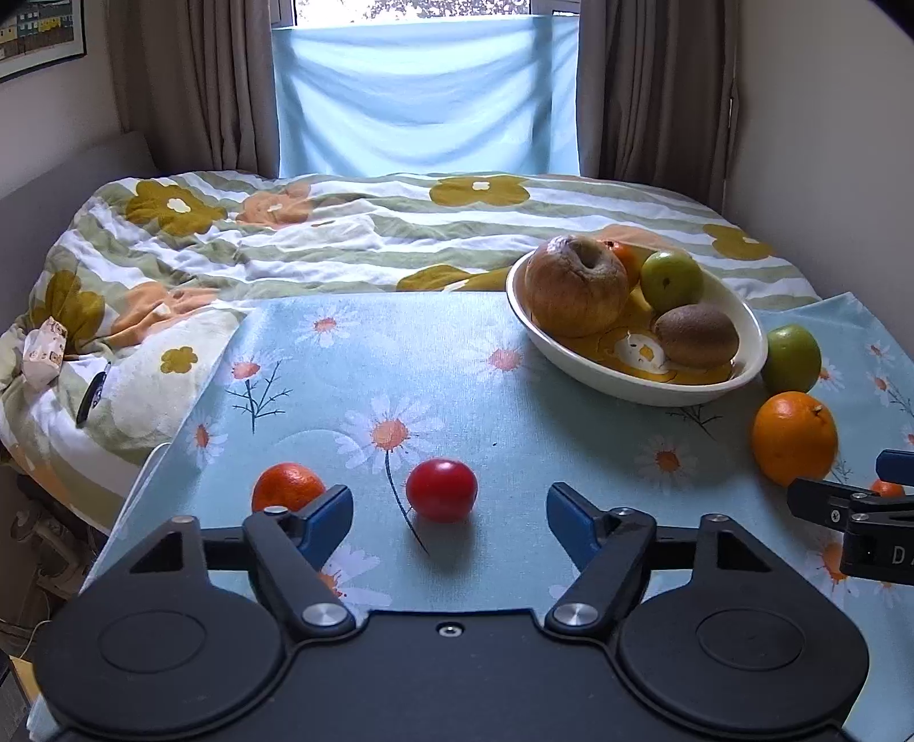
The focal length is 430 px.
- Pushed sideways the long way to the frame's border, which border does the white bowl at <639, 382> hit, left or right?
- Left
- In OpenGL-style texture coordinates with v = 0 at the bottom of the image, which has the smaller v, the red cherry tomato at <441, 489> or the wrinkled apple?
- The red cherry tomato
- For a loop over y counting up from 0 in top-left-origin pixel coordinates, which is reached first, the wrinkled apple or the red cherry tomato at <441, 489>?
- The wrinkled apple
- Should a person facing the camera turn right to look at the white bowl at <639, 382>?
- No
